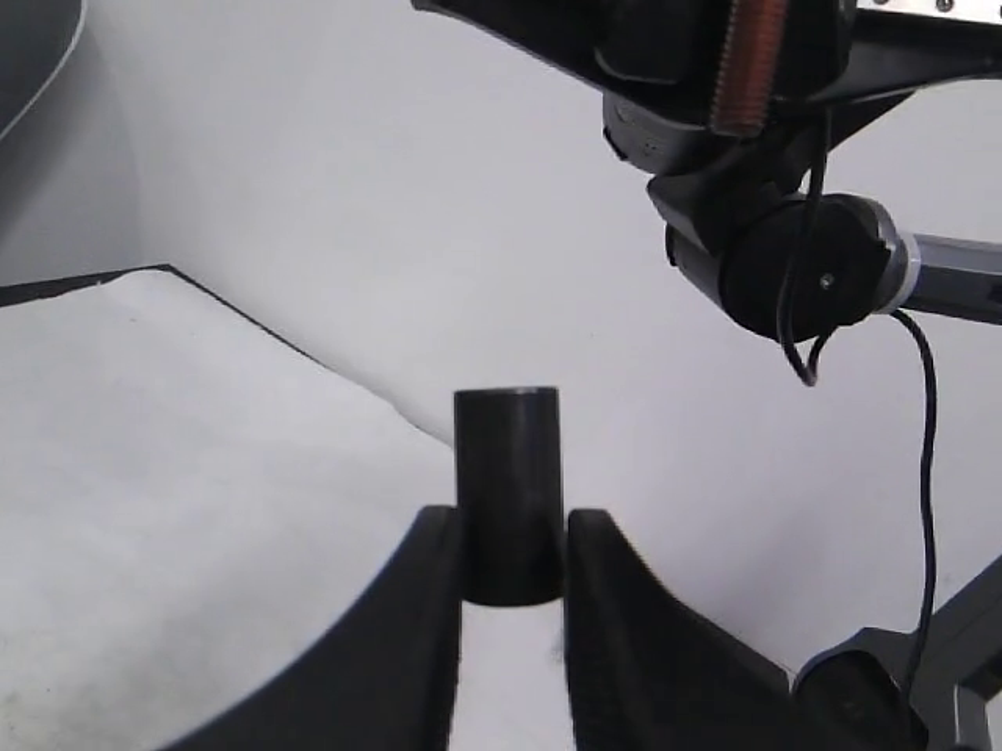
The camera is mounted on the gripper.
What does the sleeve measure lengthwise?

32mm

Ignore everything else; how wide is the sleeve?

15mm

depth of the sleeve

113mm

